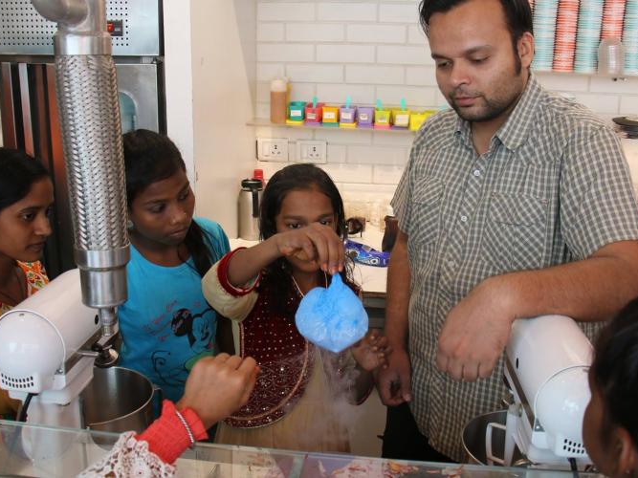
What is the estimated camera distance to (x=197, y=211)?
8.73 feet

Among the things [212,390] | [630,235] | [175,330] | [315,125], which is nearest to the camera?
[212,390]

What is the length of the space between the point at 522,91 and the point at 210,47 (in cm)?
153

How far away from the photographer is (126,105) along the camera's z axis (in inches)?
99.5

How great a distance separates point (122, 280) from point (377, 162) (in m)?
2.72

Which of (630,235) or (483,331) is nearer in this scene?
(483,331)

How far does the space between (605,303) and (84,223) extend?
85 cm

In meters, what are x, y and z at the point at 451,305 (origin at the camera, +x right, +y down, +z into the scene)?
(0.31, 0.16, 1.55)

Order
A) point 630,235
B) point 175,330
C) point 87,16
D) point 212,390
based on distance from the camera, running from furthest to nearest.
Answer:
point 175,330
point 630,235
point 212,390
point 87,16

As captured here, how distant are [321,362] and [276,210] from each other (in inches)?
18.4

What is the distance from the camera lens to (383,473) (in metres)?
1.00

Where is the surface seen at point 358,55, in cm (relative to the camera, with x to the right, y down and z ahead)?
(19, -90, 327)

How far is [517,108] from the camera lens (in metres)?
1.48

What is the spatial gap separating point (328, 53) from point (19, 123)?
4.79ft

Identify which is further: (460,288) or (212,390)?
(460,288)

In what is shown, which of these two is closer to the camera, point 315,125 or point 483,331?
point 483,331

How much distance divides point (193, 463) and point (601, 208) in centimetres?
88

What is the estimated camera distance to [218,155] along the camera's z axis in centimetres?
283

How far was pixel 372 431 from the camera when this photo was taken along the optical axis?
1.83m

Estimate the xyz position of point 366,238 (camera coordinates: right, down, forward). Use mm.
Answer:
(227, -2, 3157)

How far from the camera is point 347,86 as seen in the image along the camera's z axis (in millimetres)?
3324

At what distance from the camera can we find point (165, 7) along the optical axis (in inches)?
95.5

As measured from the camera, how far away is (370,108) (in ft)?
10.6
